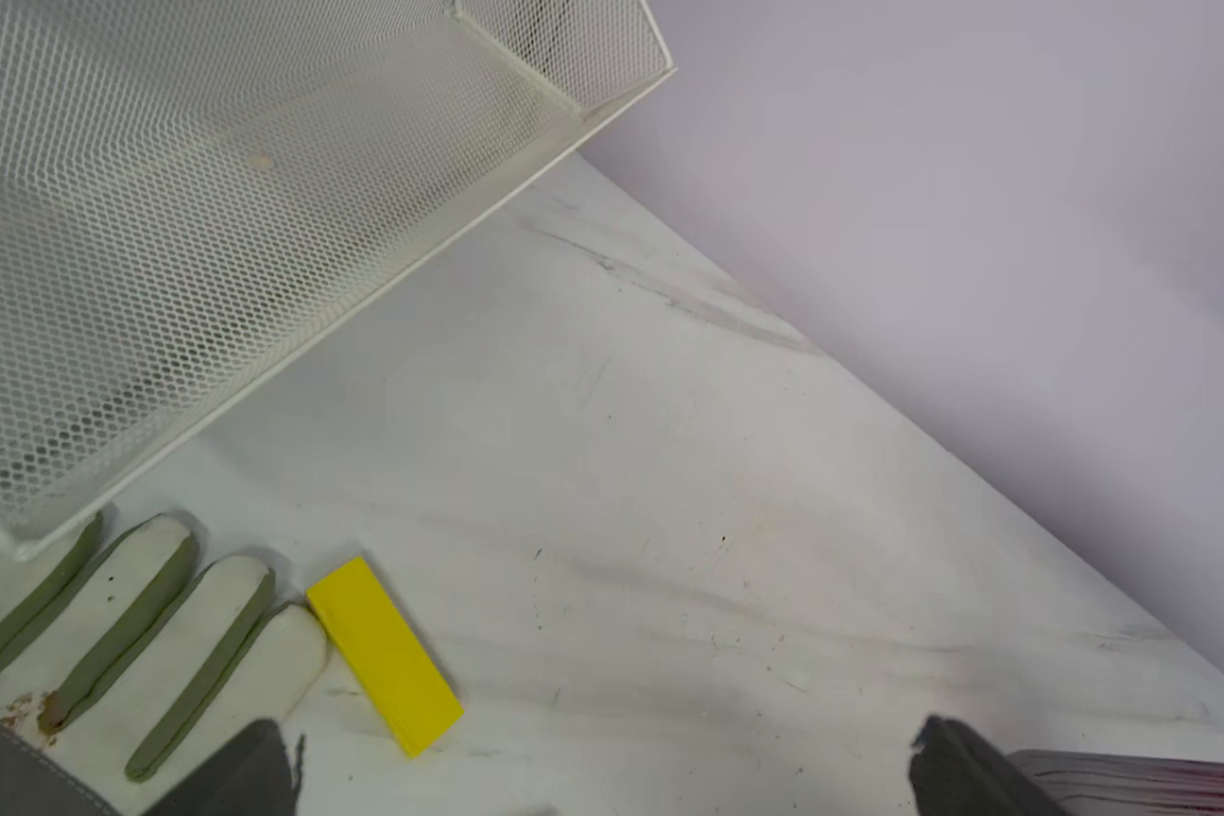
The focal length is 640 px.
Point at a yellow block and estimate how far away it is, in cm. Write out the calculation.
Location: (405, 685)
Endpoints: (332, 573), (438, 737)
Size in the image = √((438 − 332)² + (737 − 573)²) = 195 px
Actual size ≈ 9.1 cm
Distance from the camera = focal length × actual size ÷ size in the image = 640 × 9.1 ÷ 195 = 29.9 cm
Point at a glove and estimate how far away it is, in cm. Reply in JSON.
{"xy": [77, 669], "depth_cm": 26.7}
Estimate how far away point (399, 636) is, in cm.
31.7
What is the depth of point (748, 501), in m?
0.46
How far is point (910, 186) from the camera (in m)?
0.48
